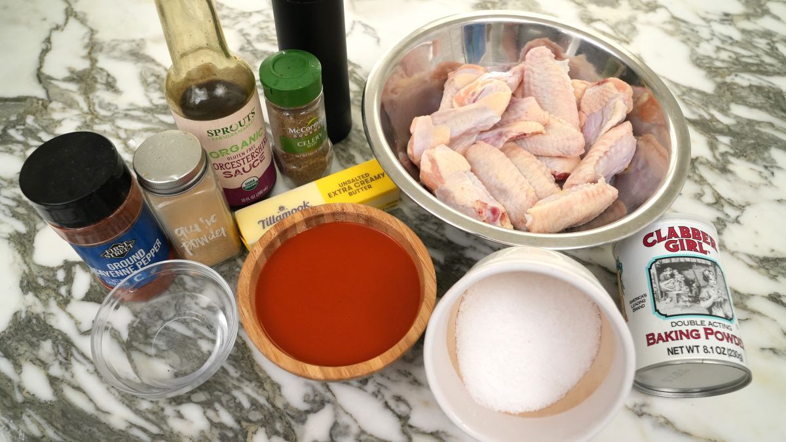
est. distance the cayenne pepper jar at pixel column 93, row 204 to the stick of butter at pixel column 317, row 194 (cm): 14.5
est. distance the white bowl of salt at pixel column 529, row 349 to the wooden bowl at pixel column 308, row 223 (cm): 15.2
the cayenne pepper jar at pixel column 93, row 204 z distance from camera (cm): 36.3
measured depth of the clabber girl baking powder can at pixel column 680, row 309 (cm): 38.6
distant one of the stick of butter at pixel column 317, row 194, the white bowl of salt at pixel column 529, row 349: stick of butter
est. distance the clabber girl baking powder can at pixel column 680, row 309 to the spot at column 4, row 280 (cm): 42.8
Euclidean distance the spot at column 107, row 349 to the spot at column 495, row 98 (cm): 29.7
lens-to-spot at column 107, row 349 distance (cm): 41.7
